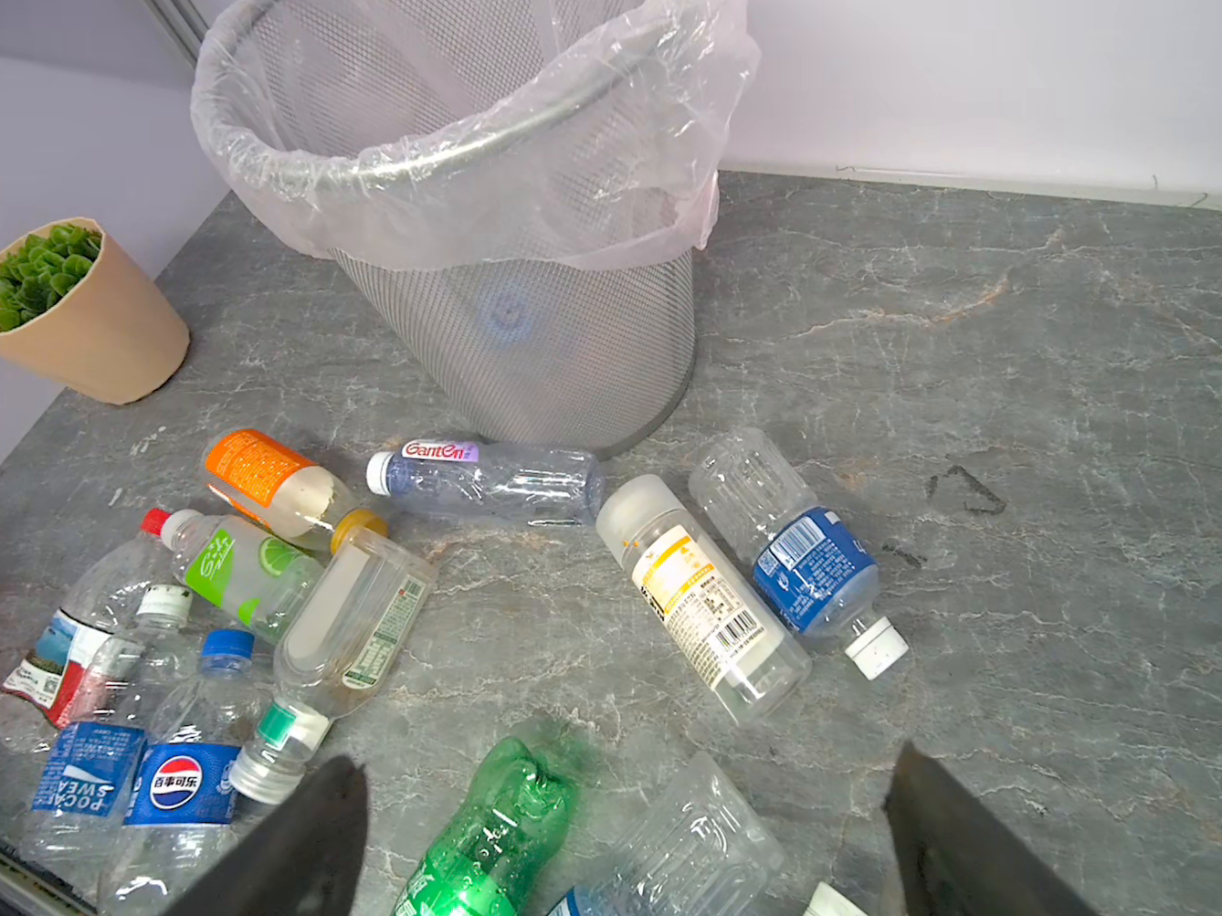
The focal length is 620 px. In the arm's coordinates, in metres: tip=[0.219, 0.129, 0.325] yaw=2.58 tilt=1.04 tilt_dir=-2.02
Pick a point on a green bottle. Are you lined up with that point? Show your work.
Green bottle: at (462, 900)
Where the gripper would land, going straight down: (717, 838)
Offset right in the picture ≈ -0.131 m
Offset up in the picture ≈ -0.025 m
Picture right, in the arm's axes = (cos(yaw), sin(yaw)) = (cos(2.58), sin(2.58)) = (-0.846, 0.533)
Picture up, in the arm's axes = (-sin(yaw), cos(yaw)) = (-0.533, -0.846)
Move = offset right × picture right + offset up × picture up = -0.131 × (-0.846, 0.533) + (-0.025) × (-0.533, -0.846) = (0.124, -0.049) m
New position = tip + move = (0.219, 0.129) + (0.124, -0.049) = (0.343, 0.080) m
Distance to move = √(0.124² + (-0.049)²) = 0.133 m
Lined up (within 0.02 m)? 0.133 ≥ 0.02, so no
